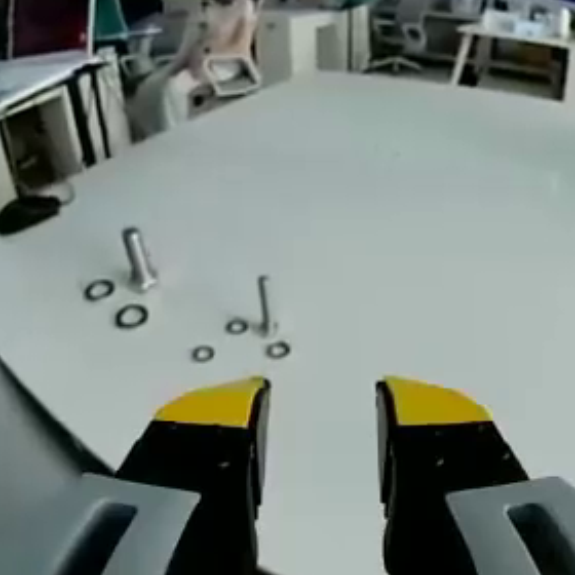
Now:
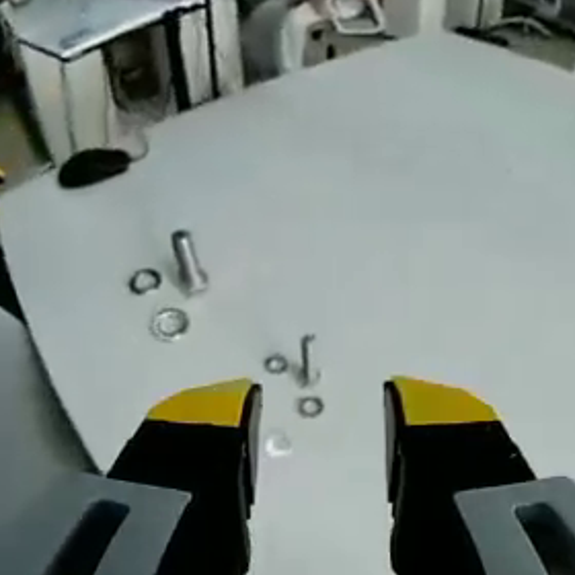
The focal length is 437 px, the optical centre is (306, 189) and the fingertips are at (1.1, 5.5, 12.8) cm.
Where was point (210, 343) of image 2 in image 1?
[172, 325]
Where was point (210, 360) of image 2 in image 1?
[174, 339]
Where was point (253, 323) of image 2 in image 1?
[208, 299]
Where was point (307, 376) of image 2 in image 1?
[267, 327]
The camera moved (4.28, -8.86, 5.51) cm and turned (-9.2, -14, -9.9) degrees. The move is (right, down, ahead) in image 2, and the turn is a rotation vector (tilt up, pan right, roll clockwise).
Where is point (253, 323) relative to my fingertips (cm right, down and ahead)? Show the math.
Match in image 1: (208, 299)
Lens distortion: small
With the camera's turn undone = (208, 299) rotated by (9.2, 14, 9.9) degrees = (307, 216)
Disparity in y = 216 - 323 = -107 px
Pixels from centre = 216 - 189 = 27 px
Depth = (focal length · move down - pixels from centre · move ahead) / disparity = (437 · (-8.86) - 27 · 5.51) / (-107) = (-3871.82 - 148.77) / (-107) = -4020.59 / (-107) = 37.6 cm
Right of the camera ≈ -4.7 cm
Down from the camera ≈ 12.0 cm
Offset = (right, down, depth) - fingertips = (-4.7, 12.0, 37.6) - (1.1, 5.5, 12.8) = (-5.8, 6.5, 24.8) cm
Between the fingers? no
